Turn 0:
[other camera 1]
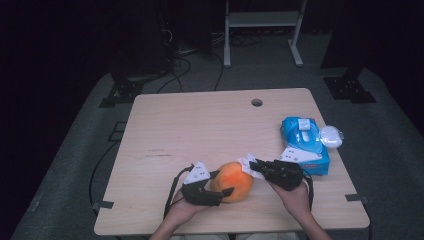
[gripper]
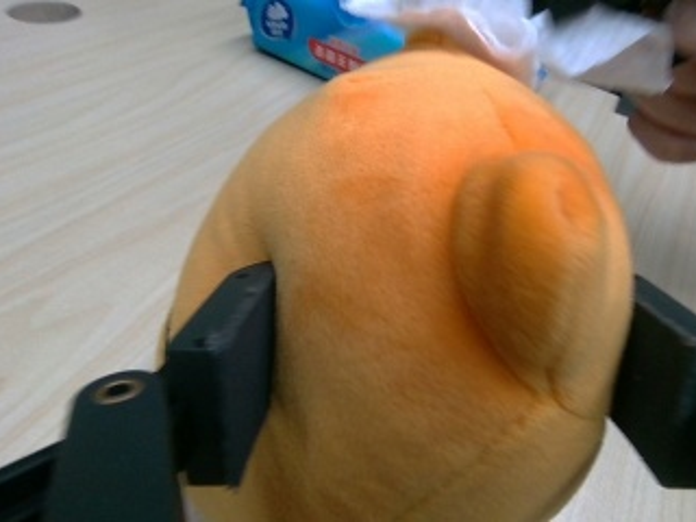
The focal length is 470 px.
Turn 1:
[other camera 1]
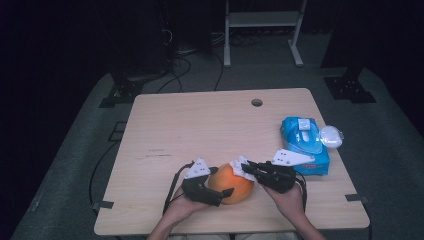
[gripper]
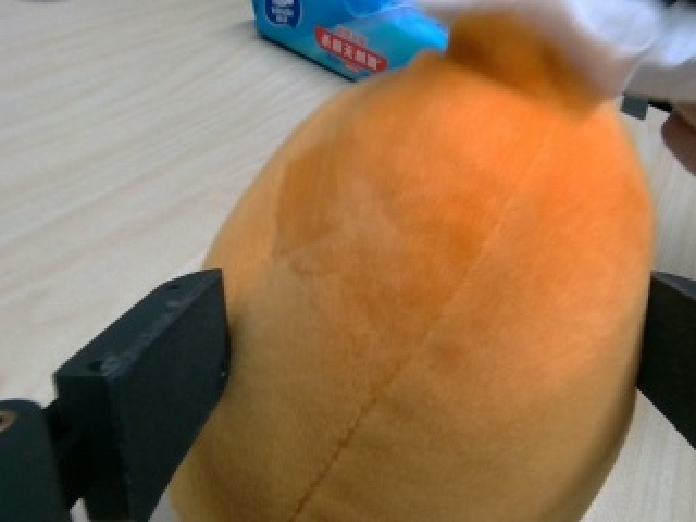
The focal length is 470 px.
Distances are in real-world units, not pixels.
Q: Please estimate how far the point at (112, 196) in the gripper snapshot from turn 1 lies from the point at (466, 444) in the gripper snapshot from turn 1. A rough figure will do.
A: ~22 centimeters
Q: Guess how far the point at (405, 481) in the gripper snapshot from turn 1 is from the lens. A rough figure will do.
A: ~7 centimeters
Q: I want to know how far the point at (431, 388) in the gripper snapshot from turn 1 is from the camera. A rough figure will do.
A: ~7 centimeters
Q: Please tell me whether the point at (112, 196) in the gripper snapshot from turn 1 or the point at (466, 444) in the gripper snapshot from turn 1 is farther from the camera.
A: The point at (112, 196) in the gripper snapshot from turn 1
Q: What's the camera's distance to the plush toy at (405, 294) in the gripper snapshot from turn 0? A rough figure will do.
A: ~7 centimeters
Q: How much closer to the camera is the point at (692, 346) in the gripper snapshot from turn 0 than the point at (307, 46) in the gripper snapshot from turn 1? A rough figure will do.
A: 28 centimeters
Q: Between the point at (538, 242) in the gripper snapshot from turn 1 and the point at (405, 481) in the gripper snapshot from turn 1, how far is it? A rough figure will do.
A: ~4 centimeters
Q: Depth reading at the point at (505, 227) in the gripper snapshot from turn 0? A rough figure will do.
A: ~7 centimeters
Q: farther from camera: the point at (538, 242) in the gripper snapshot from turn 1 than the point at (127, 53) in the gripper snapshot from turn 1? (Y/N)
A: N
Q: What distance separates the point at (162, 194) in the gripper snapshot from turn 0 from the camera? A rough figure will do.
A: ~25 centimeters
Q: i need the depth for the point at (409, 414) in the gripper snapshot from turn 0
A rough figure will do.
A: ~7 centimeters
